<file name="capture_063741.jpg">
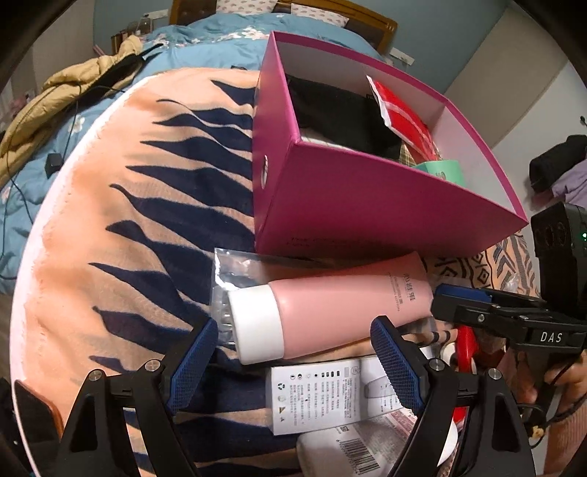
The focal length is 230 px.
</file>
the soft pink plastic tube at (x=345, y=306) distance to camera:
0.128 meters.
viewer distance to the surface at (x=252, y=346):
0.107 meters.
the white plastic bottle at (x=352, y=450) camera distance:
0.096 meters.
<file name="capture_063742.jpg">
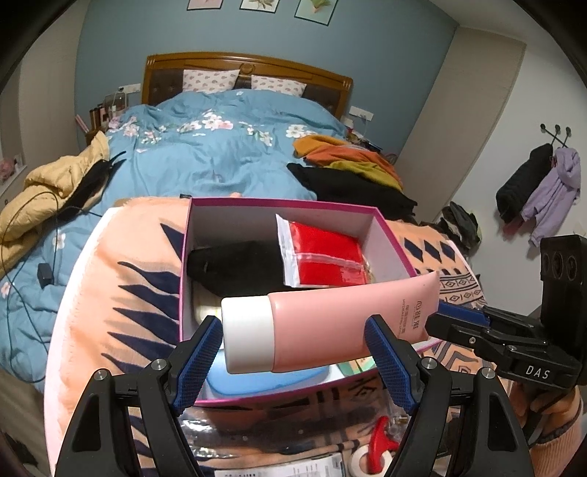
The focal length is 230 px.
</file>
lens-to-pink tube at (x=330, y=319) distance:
0.113 meters.
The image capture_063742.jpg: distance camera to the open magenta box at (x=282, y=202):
0.307 meters.
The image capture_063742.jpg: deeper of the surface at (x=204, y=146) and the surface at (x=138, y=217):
The surface at (x=204, y=146).
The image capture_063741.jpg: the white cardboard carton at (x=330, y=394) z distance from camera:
0.121 meters.
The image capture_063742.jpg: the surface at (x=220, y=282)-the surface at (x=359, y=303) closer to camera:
The surface at (x=359, y=303).
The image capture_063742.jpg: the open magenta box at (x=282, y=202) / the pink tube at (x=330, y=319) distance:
0.225 meters.
